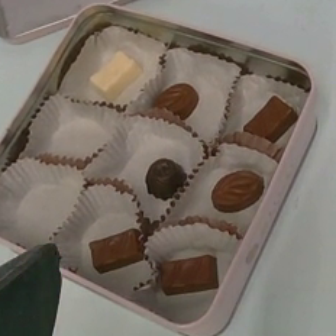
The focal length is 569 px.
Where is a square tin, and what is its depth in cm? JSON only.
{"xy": [231, 312], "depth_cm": 34.9}
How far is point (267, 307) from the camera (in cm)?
35.7
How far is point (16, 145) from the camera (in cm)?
38.6
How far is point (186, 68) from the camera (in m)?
0.406
